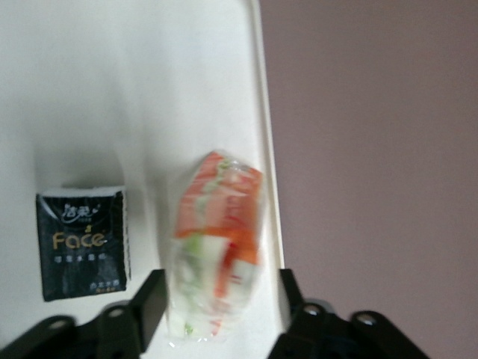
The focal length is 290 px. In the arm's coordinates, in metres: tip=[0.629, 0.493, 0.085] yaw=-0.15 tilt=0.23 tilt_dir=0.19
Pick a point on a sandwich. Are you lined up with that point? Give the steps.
Sandwich: pixel (216, 250)
Where the gripper would land: (224, 278)
Gap right in the picture ≈ -0.004 m
Gap up in the picture ≈ 0.018 m
Picture right, in the arm's axes = (cos(yaw), sin(yaw)) = (cos(-0.15), sin(-0.15)) = (0.989, -0.149)
Picture up, in the arm's axes = (-sin(yaw), cos(yaw)) = (0.149, 0.989)
Move = gap right × picture right + gap up × picture up = -0.004 × (0.989, -0.149) + 0.018 × (0.149, 0.989) = (-0.001, 0.018) m
Target = tip + move = (0.629, 0.493) + (-0.001, 0.018) = (0.628, 0.511) m
Length of the move = √((-0.001)² + 0.018²) = 0.018 m
Lined up (within 0.02 m)? 0.018 < 0.02, so yes
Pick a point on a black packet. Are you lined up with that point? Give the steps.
Black packet: pixel (82, 244)
Where the gripper would land: (224, 278)
Gap right in the picture ≈ -0.087 m
Gap up in the picture ≈ 0.009 m
Picture right, in the arm's axes = (cos(yaw), sin(yaw)) = (cos(-0.15), sin(-0.15)) = (0.989, -0.149)
Picture up, in the arm's axes = (-sin(yaw), cos(yaw)) = (0.149, 0.989)
Move = gap right × picture right + gap up × picture up = -0.087 × (0.989, -0.149) + 0.009 × (0.149, 0.989) = (-0.085, 0.022) m
Target = tip + move = (0.629, 0.493) + (-0.085, 0.022) = (0.544, 0.515) m
Length of the move = √((-0.085)² + 0.022²) = 0.088 m
Lined up (within 0.02 m)? 0.088 ≥ 0.02, so no
